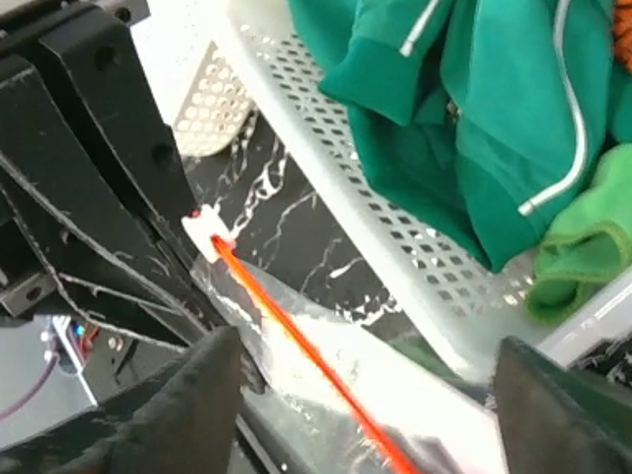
(1) Find the distance between the spot at pixel [68, 92] and the camera.
Solution: 188 mm
(2) Give me the range from the camera to the spot at pixel [504, 219].
Solution: 316 mm
(3) Locate any zip strip and estimate the distance from the camera (mm). If something is missing from the image, reply absent.
Solution: [382, 436], 166 mm
